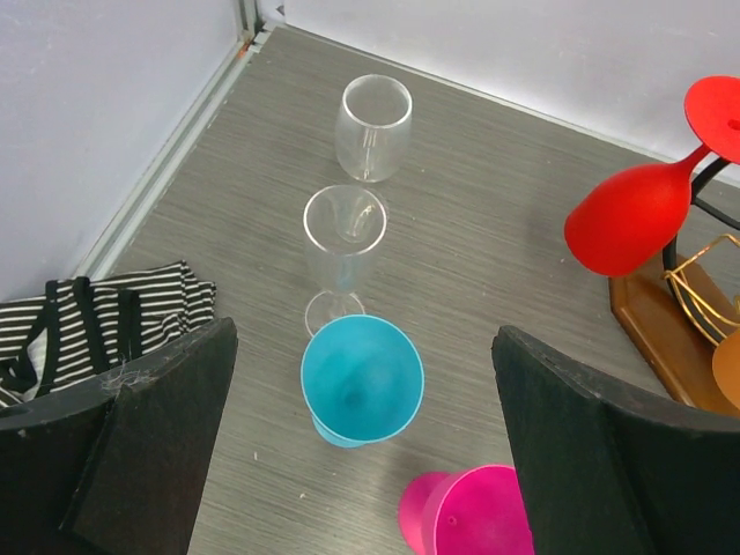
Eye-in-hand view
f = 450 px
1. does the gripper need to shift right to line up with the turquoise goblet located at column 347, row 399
No
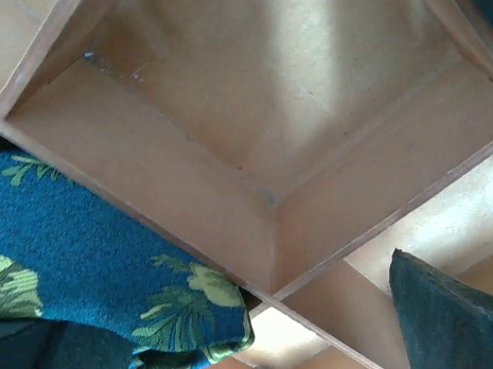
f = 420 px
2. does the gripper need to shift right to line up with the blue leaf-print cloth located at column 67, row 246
No
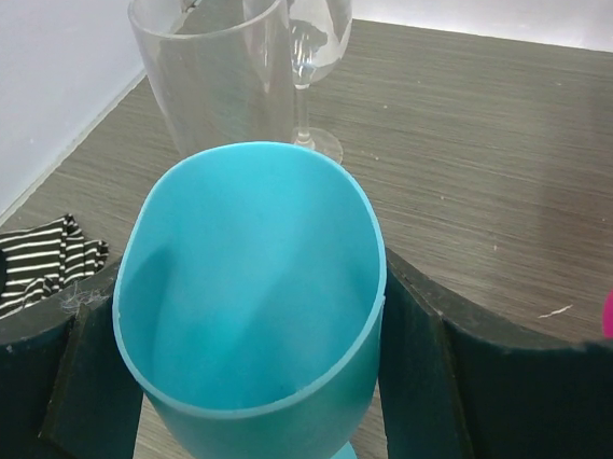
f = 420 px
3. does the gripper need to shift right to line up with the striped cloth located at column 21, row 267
No
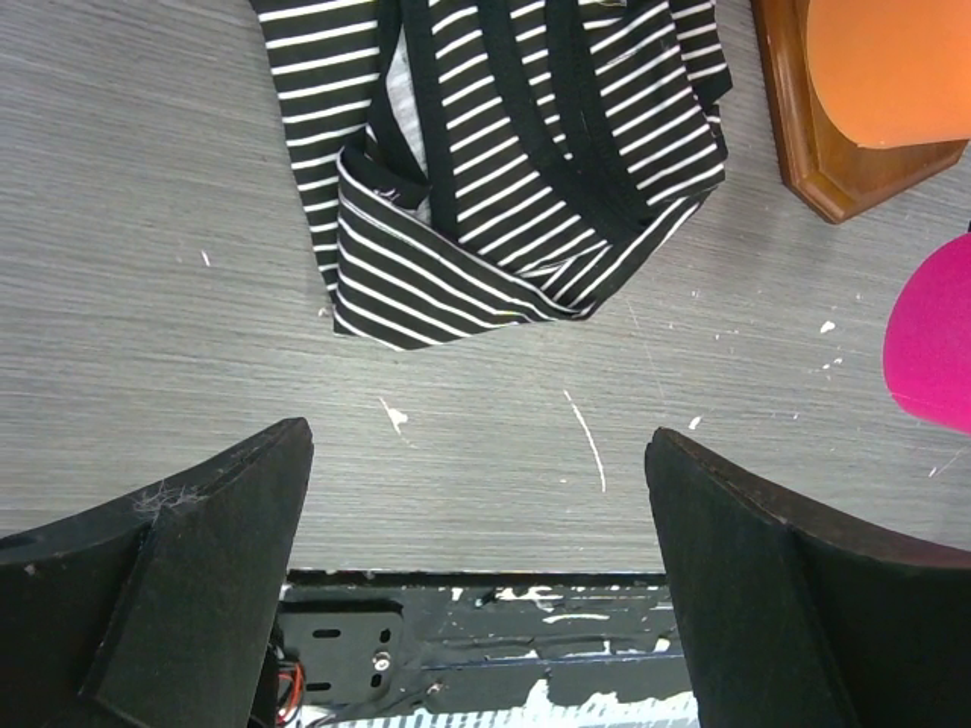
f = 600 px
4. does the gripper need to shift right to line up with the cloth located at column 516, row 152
Yes
